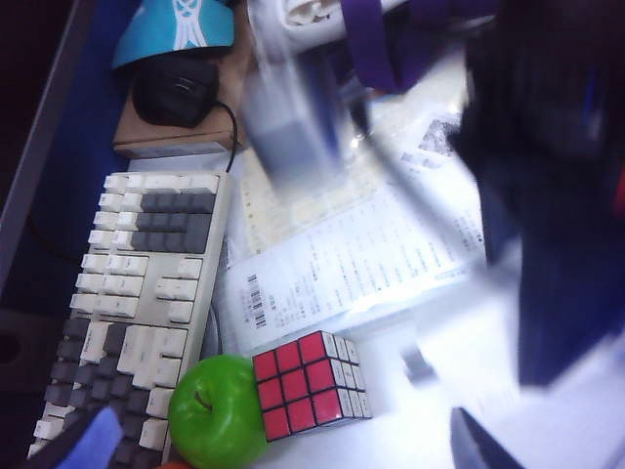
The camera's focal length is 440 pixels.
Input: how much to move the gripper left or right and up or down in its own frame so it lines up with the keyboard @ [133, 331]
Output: You'd move 15.7 cm left and 18.3 cm down.
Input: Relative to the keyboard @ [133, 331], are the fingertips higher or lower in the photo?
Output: In the photo, the fingertips appear lower than the keyboard @ [133, 331].
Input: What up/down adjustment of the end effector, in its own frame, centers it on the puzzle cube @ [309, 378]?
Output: Move the gripper 14.6 cm down.
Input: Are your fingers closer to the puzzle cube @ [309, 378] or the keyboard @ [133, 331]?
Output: The puzzle cube sits closer.
